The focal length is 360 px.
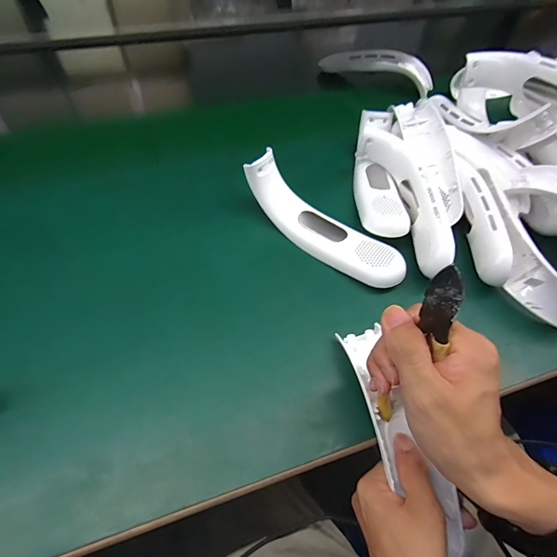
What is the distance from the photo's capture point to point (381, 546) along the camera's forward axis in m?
0.25

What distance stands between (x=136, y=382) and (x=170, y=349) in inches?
1.61

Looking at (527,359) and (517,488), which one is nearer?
(517,488)

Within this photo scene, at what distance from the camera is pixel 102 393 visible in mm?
303

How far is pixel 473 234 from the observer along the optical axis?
394 mm

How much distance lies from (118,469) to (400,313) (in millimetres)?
234

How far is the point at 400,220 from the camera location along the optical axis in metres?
0.39

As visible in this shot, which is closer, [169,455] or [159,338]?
[169,455]

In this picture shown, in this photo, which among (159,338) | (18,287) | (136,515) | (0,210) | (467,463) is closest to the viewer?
(467,463)

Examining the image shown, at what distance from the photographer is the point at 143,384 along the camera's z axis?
0.31m

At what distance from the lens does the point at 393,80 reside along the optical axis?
611mm

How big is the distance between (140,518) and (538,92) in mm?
584

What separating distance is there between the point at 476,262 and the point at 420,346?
22.7 cm

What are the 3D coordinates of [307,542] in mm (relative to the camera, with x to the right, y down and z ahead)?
(36, 326, 440)

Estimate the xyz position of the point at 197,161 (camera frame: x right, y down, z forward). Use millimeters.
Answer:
(-109, -158, 480)

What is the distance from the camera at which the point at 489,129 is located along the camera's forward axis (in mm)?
439

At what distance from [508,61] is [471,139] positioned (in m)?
0.10

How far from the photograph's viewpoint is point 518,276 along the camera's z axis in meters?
0.36

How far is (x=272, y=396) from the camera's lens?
0.977ft

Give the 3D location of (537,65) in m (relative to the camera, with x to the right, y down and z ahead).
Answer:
(0.305, -0.251, 0.419)

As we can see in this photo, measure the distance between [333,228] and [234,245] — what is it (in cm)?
11.1

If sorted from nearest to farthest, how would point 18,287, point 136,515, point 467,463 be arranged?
point 467,463
point 136,515
point 18,287

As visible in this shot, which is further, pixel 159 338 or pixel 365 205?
pixel 365 205
